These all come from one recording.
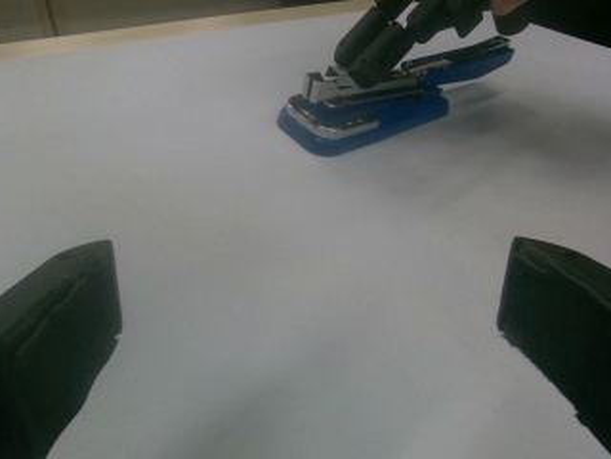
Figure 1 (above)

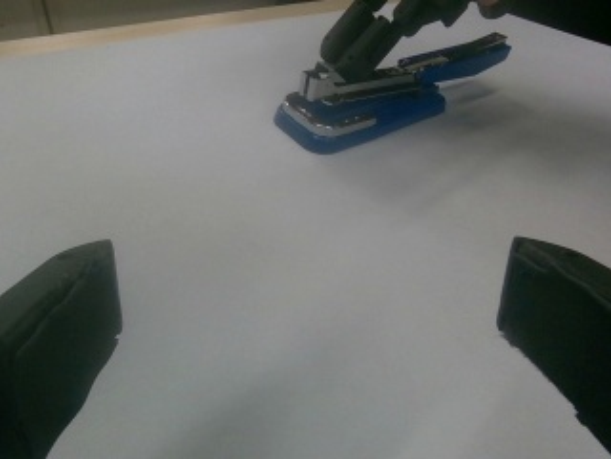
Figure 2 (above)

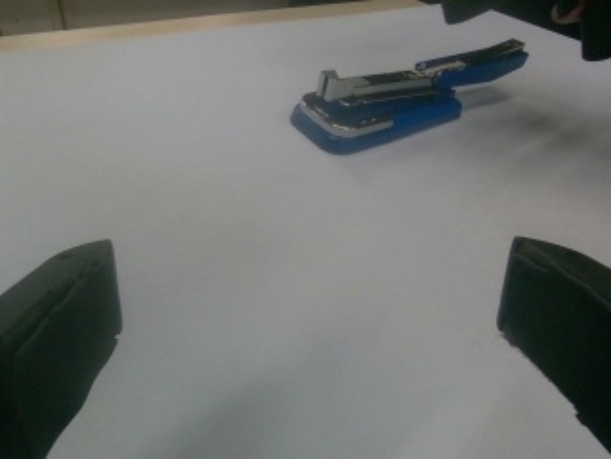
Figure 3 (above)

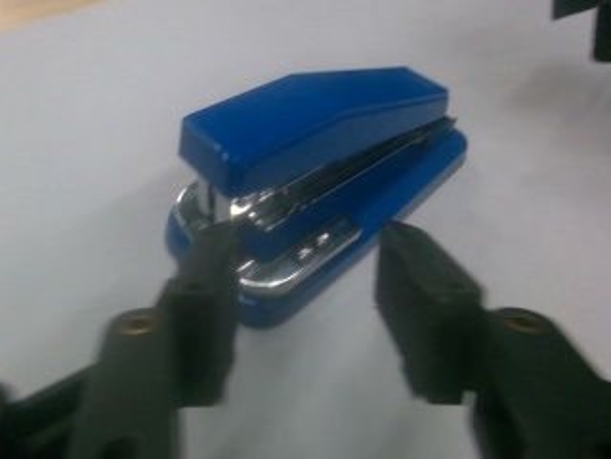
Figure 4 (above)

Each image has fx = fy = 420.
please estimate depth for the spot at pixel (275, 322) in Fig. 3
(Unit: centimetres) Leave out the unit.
17.0
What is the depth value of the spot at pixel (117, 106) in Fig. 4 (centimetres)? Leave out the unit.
19.1
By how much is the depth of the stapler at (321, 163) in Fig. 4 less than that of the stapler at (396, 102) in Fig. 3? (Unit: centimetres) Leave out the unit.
16.9
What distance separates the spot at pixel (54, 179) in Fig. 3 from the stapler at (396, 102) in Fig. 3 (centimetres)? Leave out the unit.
22.3
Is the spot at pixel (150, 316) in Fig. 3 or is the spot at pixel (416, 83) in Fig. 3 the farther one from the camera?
spot at pixel (416, 83) in Fig. 3
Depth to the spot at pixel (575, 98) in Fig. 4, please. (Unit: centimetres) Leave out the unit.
24.6
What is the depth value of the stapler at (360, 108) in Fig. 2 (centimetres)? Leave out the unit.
28.4
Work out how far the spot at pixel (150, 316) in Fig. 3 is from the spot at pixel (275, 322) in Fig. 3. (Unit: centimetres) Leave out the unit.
5.1
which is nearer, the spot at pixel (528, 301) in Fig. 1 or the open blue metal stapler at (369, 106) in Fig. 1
spot at pixel (528, 301) in Fig. 1
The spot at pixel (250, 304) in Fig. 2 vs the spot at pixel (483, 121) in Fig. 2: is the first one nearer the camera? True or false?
true
